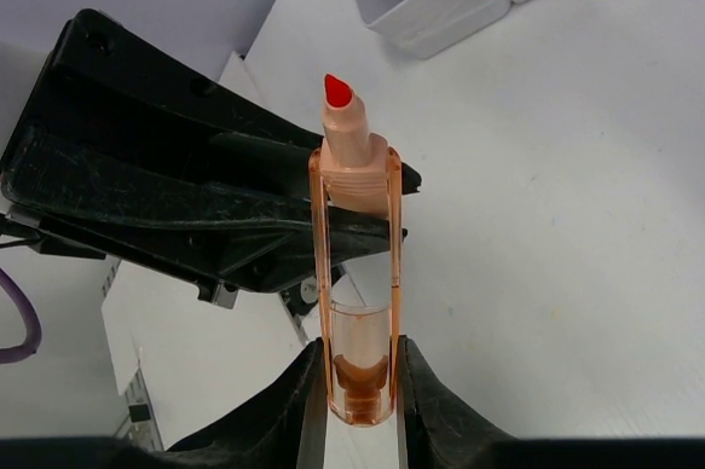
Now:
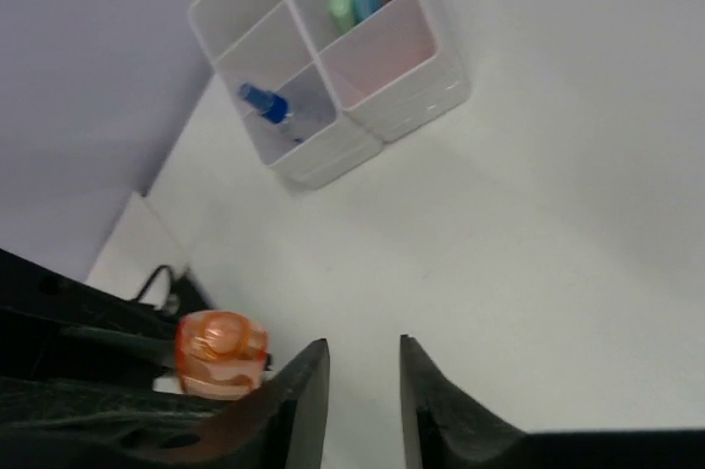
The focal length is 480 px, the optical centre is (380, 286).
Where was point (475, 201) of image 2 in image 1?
[618, 87]
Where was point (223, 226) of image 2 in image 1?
[318, 97]
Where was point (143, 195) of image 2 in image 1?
[242, 57]
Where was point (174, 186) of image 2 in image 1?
[273, 48]
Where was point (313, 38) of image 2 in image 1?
out of view
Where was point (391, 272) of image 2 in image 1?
[495, 168]
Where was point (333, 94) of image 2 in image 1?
out of view
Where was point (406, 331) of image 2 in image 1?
[501, 239]
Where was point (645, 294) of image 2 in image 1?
out of view
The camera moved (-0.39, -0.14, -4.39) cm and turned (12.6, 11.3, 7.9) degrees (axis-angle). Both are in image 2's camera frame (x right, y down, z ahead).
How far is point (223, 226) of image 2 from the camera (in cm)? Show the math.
In image 1: (318, 97)
Lens distortion: small
With the camera's turn undone = (318, 97) rotated by (-12.6, -11.3, -7.9) degrees = (206, 221)
Disparity in x = 206 - 223 = -17 px
Pixels from centre = 206 - 380 = -174 px
Depth = (focal length * move right - pixels from centre * move ahead) / disparity = (480 * (-0.39) - (-174) * (-4.39)) / (-17) = (-187.2 - 763.86) / (-17) = -951.06 / (-17) = 55.9 cm
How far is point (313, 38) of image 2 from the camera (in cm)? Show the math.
In image 1: out of view, so can't triangulate
Depth ~ 39.1 cm
